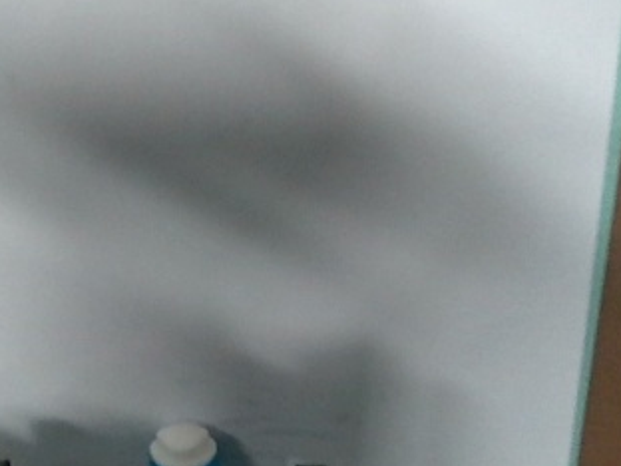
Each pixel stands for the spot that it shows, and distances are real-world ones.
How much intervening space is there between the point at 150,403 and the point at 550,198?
0.10 metres

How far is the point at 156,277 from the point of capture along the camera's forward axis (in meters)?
0.17

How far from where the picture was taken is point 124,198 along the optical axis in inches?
6.50

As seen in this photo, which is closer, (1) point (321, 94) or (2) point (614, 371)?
(1) point (321, 94)

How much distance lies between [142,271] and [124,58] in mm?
47

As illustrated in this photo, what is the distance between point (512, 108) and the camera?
166 millimetres

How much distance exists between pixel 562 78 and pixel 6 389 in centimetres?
14.1

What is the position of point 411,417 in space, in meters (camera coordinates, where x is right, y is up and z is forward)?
(0.023, -0.043, 0.183)

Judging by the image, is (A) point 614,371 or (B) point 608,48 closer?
(B) point 608,48

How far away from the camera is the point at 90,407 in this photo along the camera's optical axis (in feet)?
0.58

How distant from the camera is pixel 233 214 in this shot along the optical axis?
168mm

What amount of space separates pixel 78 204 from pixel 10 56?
0.113 feet

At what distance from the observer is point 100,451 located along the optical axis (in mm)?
181

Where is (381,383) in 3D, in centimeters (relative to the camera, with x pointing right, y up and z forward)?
(1.6, -3.4, 18.1)

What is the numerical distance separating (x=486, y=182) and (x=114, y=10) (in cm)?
8.6

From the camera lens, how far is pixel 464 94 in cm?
16.4

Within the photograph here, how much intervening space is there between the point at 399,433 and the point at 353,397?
0.01 m

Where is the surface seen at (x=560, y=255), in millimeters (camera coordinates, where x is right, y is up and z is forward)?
(53, -5, 175)

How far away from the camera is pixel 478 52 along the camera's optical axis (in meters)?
0.16

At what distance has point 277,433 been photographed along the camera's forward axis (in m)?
0.18
